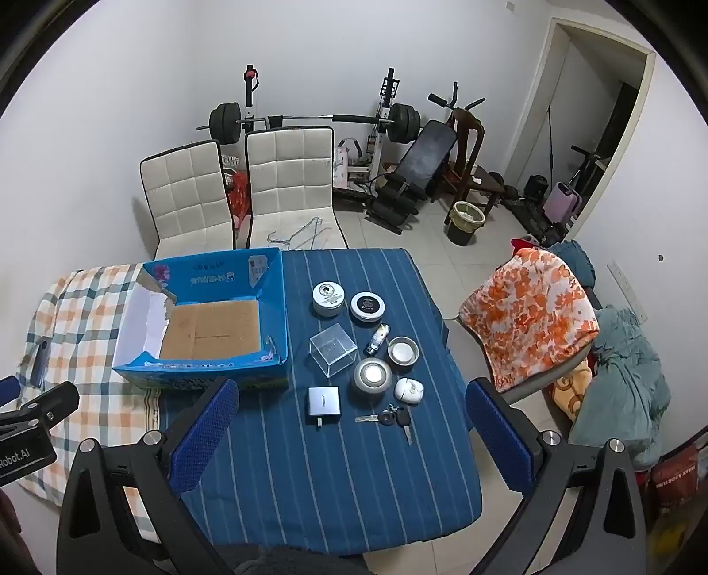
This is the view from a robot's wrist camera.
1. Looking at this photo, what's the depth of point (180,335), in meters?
0.508
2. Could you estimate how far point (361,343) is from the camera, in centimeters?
55.8
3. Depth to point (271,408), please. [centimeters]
45.4
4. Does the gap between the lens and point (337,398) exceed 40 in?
No
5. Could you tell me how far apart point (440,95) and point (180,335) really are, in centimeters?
246.8
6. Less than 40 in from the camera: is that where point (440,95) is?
No
